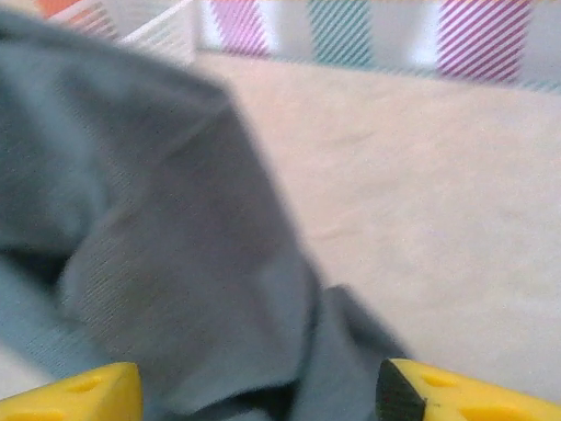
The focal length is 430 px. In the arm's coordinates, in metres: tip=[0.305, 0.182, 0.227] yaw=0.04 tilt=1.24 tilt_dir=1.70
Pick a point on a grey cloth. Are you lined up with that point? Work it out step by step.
Grey cloth: pixel (80, 149)
Where the gripper would land, going straight down: below the image
Offset right in the image ≈ -0.027 m
Offset up in the image ≈ 0.034 m
Image right, in the arm's axes = (cos(yaw), sin(yaw)) = (cos(0.04), sin(0.04)) = (0.999, 0.040)
Image up, in the arm's axes = (-sin(yaw), cos(yaw)) = (-0.040, 0.999)
Move = offset right · image right + offset up · image up = -0.027 · (0.999, 0.040) + 0.034 · (-0.040, 0.999) = (-0.028, 0.033) m
New position = tip + move = (0.305, 0.182) + (-0.028, 0.033) = (0.277, 0.215) m
Length of the move = √((-0.028)² + 0.033²) = 0.043 m
Lined up (within 0.02 m)? 0.043 ≥ 0.02, so no
